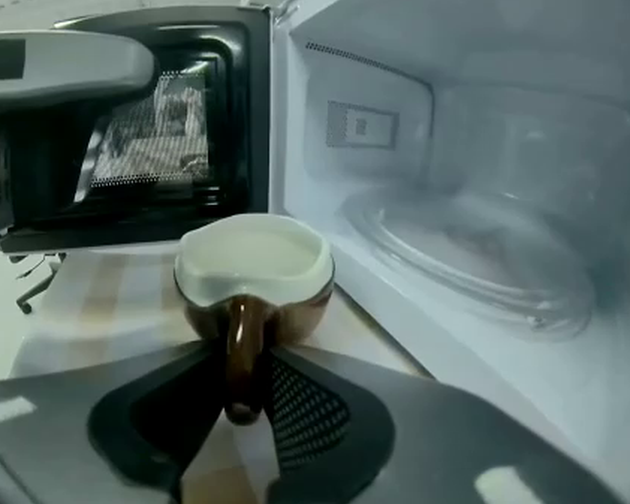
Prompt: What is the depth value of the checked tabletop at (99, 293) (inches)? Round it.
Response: Roughly 6 inches.

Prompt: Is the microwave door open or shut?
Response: The microwave door is open.

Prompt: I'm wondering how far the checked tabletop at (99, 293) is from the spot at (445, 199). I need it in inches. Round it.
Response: Roughly 17 inches.

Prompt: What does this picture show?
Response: A gripper holds a brown cup with a pale inside by its handle, next to a white microwave with a glass turntable, on a surface with a striped or checked pattern.

